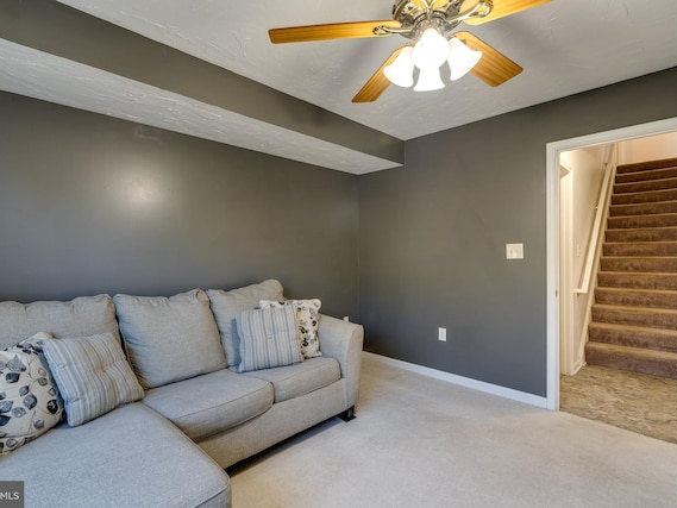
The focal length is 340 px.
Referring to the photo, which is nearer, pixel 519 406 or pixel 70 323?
pixel 70 323

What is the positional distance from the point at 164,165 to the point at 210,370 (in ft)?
4.84

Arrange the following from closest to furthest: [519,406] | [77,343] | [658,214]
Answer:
[77,343] < [519,406] < [658,214]

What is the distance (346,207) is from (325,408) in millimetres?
2214

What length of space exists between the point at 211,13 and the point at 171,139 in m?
1.11

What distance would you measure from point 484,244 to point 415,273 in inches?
28.4

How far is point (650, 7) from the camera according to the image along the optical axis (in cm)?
164

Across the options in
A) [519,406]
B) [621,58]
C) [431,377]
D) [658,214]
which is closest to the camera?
[621,58]

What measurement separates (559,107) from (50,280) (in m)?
3.64

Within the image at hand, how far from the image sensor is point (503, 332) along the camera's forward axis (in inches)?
114

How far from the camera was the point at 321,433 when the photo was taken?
2218 mm

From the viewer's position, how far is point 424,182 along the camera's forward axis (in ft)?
11.0

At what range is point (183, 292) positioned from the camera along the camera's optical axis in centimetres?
250

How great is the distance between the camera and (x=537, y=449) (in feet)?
6.90

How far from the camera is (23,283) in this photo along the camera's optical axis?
6.04ft

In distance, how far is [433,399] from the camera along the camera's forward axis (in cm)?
278

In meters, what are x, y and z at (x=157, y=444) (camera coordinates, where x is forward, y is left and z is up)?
(1.24, 0.68, -0.71)

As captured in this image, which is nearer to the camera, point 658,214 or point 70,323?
point 70,323

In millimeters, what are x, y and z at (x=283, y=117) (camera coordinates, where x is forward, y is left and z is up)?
(2374, 391, 967)

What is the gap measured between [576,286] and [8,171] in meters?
4.84

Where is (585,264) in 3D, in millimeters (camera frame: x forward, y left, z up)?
(3989, -2801, -121)

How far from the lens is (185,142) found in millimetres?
2504

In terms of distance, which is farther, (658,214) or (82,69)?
(658,214)
